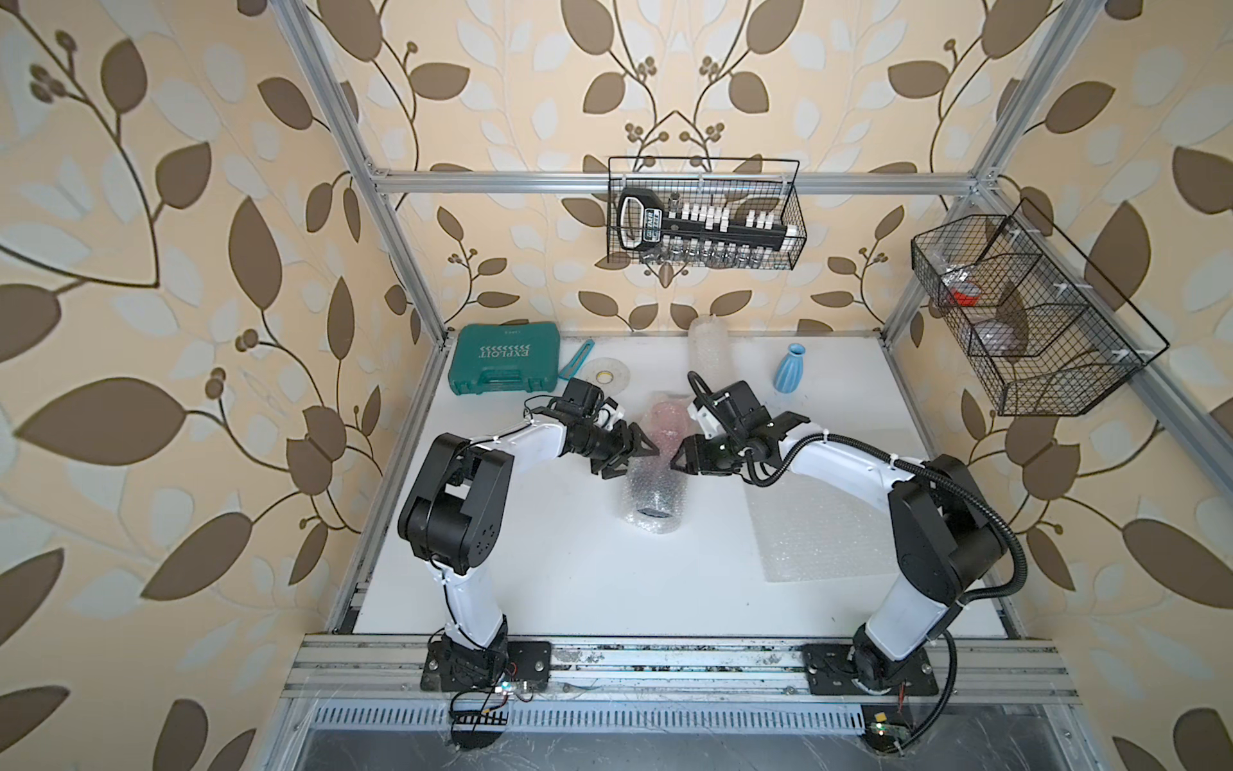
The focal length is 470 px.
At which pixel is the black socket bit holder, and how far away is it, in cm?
(645, 220), 85.8 cm
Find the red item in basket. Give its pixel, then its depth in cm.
(966, 301), 82.9 cm
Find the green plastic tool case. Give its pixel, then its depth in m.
(524, 354), 1.119 m
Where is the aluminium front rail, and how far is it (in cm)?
(316, 666), 77.1 cm
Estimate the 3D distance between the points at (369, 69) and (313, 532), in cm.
79.2
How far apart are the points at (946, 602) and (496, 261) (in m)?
1.018
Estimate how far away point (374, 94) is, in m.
0.831
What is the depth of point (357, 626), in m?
0.806
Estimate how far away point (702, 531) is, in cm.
89.9
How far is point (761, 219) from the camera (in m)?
0.828
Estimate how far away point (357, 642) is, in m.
0.791
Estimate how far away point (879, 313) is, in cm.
121.7
